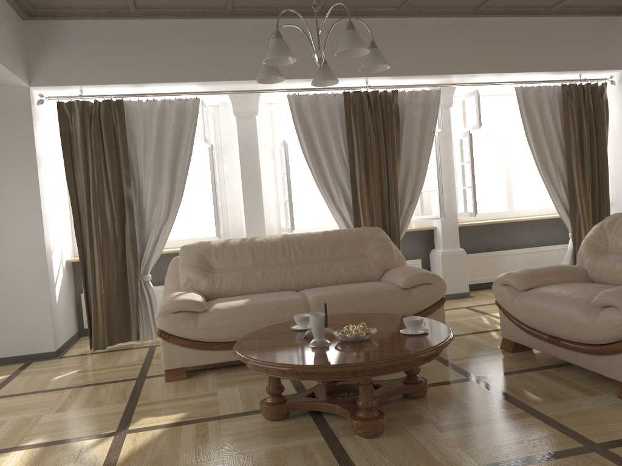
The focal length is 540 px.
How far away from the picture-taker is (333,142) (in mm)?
5207

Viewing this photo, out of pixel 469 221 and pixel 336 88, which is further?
pixel 469 221

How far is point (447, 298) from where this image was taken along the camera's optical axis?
583 cm

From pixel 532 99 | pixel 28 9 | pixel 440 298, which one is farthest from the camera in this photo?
pixel 532 99

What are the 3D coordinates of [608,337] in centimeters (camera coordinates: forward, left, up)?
(271, -150, -52)

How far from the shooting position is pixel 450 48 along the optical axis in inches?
207

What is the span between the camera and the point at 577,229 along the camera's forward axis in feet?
18.7

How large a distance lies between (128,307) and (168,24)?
2.55 meters

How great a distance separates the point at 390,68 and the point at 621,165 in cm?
282

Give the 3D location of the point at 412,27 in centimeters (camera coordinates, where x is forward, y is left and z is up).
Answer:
(518, -97, 198)

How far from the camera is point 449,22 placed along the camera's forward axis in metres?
5.26

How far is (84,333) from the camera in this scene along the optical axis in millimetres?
5474

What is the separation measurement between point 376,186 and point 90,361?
3004mm

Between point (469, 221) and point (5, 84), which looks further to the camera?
point (469, 221)

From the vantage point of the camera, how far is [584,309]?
291 centimetres

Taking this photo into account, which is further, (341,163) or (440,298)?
(341,163)

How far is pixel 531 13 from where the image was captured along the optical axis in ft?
17.6

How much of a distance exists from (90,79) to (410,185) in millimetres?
3102

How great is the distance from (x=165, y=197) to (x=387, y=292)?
2240 millimetres

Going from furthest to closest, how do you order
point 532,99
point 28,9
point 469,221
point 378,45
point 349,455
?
point 469,221
point 532,99
point 378,45
point 28,9
point 349,455

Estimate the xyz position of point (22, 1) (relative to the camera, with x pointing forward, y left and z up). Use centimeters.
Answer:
(419, 224, 180)

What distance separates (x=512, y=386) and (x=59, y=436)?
96.5 inches

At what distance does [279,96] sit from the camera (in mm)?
5637
